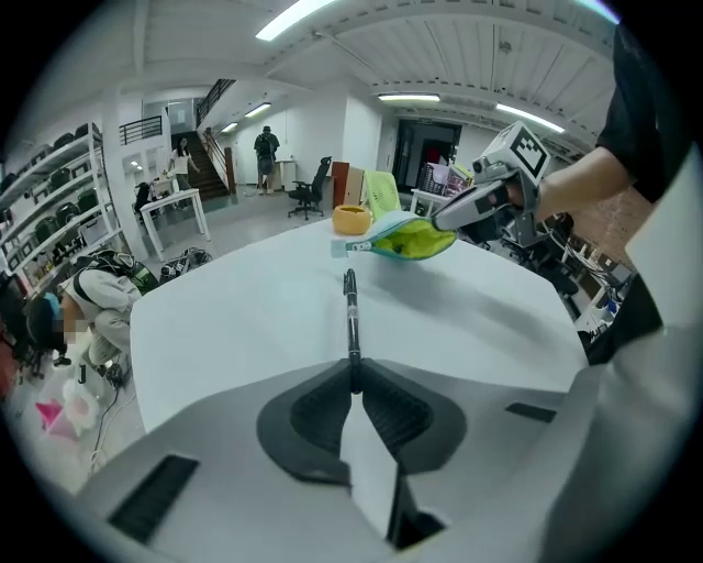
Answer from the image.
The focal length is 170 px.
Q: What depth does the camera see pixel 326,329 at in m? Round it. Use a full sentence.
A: Seen from the camera, pixel 326,329 lies at a depth of 0.18 m.
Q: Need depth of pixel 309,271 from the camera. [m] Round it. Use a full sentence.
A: The camera sees pixel 309,271 at a depth of 0.26 m.
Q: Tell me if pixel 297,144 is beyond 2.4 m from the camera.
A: yes
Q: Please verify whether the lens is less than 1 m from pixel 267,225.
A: no
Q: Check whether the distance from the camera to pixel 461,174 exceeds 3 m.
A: no
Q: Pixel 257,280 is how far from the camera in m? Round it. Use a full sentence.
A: In camera coordinates, pixel 257,280 has a depth of 0.23 m.
